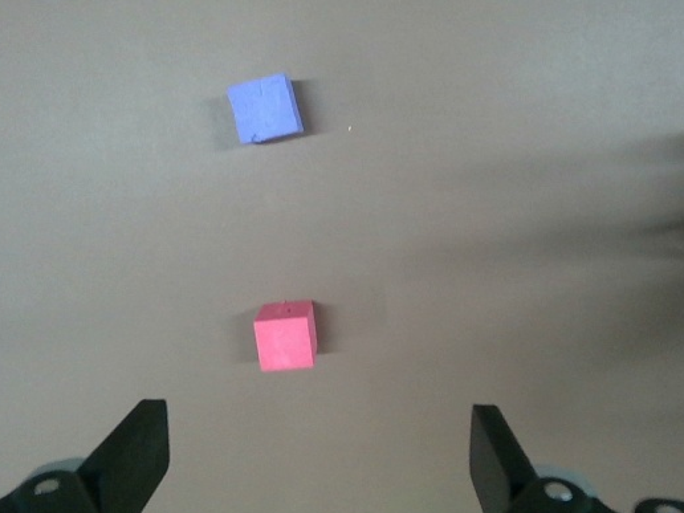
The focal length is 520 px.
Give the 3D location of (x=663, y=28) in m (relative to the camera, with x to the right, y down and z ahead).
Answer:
(0.351, -0.249, 0.540)

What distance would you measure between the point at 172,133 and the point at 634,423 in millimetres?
665

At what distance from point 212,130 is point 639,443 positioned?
0.653 metres

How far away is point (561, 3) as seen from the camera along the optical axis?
0.537 m

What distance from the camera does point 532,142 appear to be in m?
0.571

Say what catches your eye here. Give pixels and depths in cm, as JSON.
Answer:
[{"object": "purple-blue cube", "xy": [263, 109], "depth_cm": 51.6}, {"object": "pinkish-red cube", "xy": [283, 337], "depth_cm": 57.2}]

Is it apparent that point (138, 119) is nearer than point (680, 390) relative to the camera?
Yes

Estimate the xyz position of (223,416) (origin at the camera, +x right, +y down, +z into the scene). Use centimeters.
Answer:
(-15.0, 20.2, 65.8)

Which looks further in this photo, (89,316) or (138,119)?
(89,316)

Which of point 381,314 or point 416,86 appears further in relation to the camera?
point 381,314

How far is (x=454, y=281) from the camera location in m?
0.610

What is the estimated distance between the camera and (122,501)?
12.6cm

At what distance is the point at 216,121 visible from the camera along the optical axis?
0.576 meters

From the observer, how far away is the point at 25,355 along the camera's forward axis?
0.646 m

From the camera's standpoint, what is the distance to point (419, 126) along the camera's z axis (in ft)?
1.874

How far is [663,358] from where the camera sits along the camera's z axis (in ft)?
2.048

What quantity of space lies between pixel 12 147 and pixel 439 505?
684 millimetres

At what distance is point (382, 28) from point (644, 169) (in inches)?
13.31
